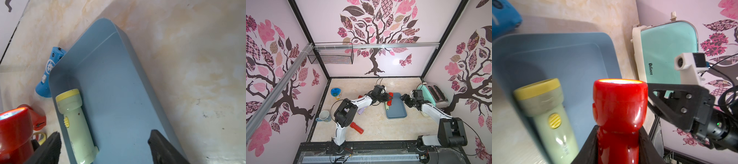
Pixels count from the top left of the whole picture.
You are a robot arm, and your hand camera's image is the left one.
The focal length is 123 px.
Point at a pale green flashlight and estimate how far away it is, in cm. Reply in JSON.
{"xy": [76, 126], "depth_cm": 22.3}
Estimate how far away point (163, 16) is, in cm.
15.5
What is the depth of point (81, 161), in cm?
21.2
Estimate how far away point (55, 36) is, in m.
0.316
